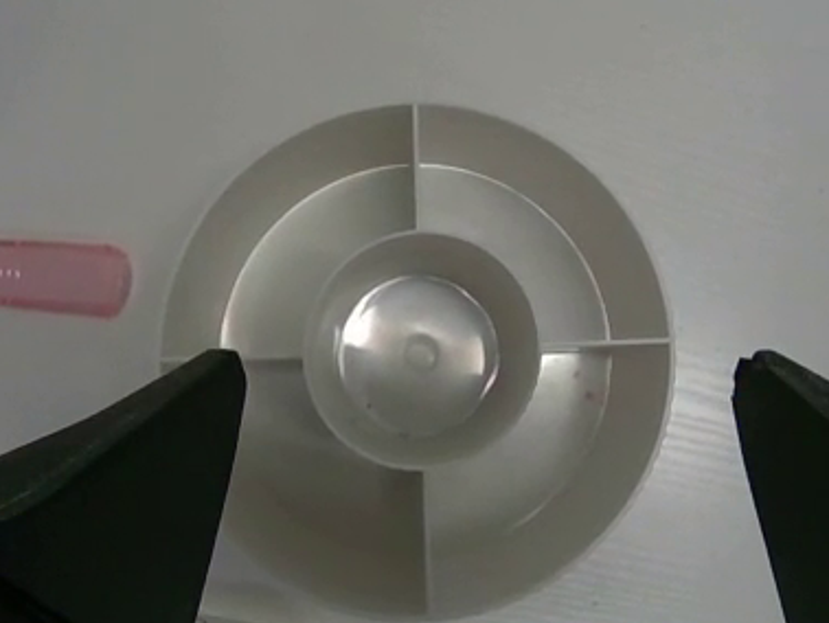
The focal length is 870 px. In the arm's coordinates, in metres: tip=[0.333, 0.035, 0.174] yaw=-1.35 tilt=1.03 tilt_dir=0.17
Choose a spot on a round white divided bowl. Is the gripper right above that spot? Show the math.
Round white divided bowl: at (435, 295)
Where the gripper would land: (448, 387)
Offset right in the image ≈ -0.007 m
Offset up in the image ≈ 0.022 m
Image right, in the arm's axes = (cos(yaw), sin(yaw)) = (cos(-1.35), sin(-1.35)) = (0.219, -0.976)
Image up, in the arm's axes = (-sin(yaw), cos(yaw)) = (0.976, 0.219)
Move = offset right × image right + offset up × image up = -0.007 × (0.219, -0.976) + 0.022 × (0.976, 0.219) = (0.020, 0.012) m
Goal = tip + move = (0.333, 0.035) + (0.020, 0.012) = (0.353, 0.047) m
Length of the move = √(0.020² + 0.012²) = 0.023 m
Lined up (within 0.02 m)? 0.023 ≥ 0.02, so no
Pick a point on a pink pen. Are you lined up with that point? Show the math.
Pink pen: at (16, 273)
Where the gripper would land: (448, 387)
Offset right in the image ≈ -0.162 m
Offset up in the image ≈ 0.041 m
Image right, in the arm's axes = (cos(yaw), sin(yaw)) = (cos(-1.35), sin(-1.35)) = (0.219, -0.976)
Image up, in the arm's axes = (-sin(yaw), cos(yaw)) = (0.976, 0.219)
Move = offset right × image right + offset up × image up = -0.162 × (0.219, -0.976) + 0.041 × (0.976, 0.219) = (0.005, 0.167) m
Goal = tip + move = (0.333, 0.035) + (0.005, 0.167) = (0.338, 0.202) m
Length of the move = √(0.005² + 0.167²) = 0.167 m
Lined up (within 0.02 m)? 0.167 ≥ 0.02, so no
